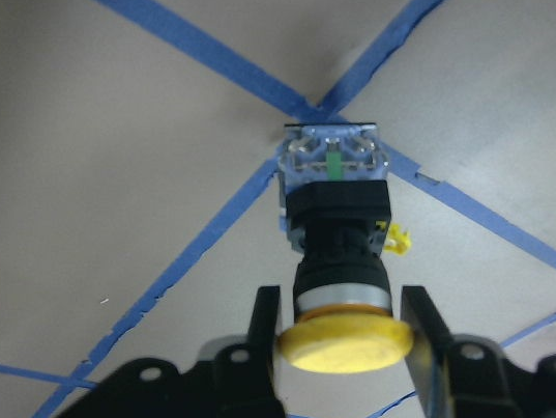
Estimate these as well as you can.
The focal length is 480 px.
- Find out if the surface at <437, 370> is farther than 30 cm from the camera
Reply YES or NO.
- NO.
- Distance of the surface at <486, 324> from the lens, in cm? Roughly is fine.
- 32 cm.
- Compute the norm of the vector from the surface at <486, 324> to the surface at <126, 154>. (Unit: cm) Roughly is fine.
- 26 cm.
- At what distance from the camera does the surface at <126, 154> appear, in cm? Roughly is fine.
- 19 cm.
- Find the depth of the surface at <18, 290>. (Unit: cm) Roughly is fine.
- 24 cm.
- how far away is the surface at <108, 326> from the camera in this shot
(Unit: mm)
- 275 mm.
